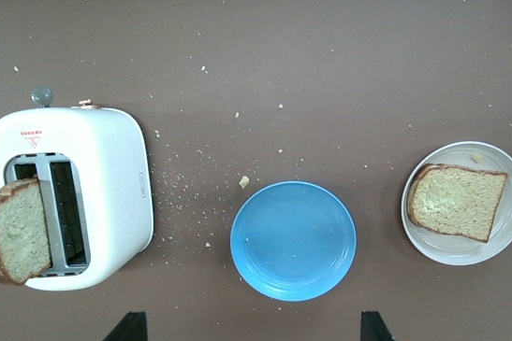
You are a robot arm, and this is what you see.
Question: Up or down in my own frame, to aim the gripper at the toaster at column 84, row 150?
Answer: Up.

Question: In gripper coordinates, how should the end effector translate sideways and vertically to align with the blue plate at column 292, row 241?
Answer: Right by 3.3 cm, down by 7.0 cm.

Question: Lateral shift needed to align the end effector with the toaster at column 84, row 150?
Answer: Left by 21.1 cm.

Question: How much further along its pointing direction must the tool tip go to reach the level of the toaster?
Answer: 25.4 cm.

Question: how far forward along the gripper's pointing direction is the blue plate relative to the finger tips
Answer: 41.9 cm.

